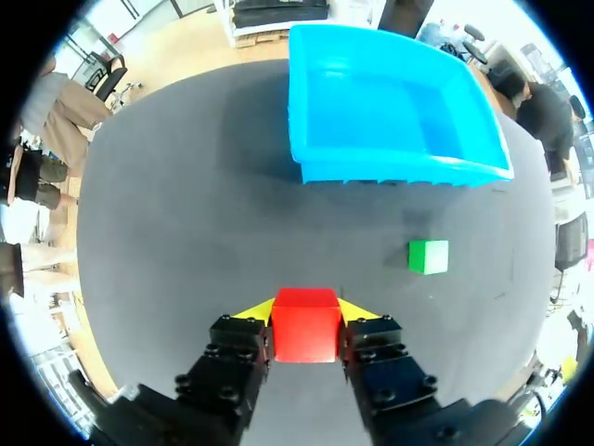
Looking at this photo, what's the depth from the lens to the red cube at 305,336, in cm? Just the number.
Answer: 8.8
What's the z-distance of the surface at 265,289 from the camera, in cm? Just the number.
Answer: 17.0
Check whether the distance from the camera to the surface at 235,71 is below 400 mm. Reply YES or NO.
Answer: YES.
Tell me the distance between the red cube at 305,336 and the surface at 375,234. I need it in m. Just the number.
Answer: 0.118
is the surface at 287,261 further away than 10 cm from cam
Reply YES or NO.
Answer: YES.
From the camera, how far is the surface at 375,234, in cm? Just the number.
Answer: 17.4
